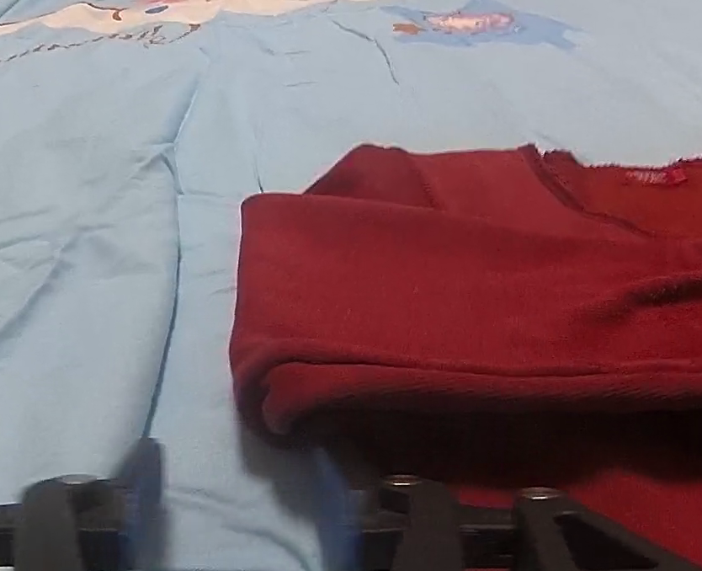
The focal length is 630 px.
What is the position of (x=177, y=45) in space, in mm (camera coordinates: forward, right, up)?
(698, -199, 288)

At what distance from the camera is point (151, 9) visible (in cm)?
99.4

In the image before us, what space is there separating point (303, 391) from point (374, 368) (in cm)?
2.0

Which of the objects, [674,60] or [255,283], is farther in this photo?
[674,60]

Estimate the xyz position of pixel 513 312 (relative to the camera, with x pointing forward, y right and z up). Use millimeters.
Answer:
(215, 56, -9)

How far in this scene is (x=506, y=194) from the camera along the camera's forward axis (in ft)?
1.085

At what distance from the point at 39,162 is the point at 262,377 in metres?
0.297

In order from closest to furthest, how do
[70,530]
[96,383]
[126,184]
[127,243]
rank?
1. [70,530]
2. [96,383]
3. [127,243]
4. [126,184]

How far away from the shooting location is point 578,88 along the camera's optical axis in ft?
1.744

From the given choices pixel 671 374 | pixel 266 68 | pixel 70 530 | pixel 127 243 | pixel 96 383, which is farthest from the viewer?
pixel 266 68

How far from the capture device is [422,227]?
256 millimetres

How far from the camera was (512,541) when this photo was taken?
94mm

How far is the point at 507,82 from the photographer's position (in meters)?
0.538

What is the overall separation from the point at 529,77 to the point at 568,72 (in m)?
0.051

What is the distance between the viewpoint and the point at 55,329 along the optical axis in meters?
0.226

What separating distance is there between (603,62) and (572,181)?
1.113ft

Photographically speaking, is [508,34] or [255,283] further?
[508,34]

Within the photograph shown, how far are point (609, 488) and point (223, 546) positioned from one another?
113 mm

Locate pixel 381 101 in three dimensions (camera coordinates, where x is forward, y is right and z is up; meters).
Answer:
(0.490, 0.027, 0.145)

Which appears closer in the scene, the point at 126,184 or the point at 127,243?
the point at 127,243

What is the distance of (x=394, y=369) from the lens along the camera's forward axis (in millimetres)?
169

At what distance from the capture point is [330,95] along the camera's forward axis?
50.4 cm

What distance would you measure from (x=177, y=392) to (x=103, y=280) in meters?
0.074
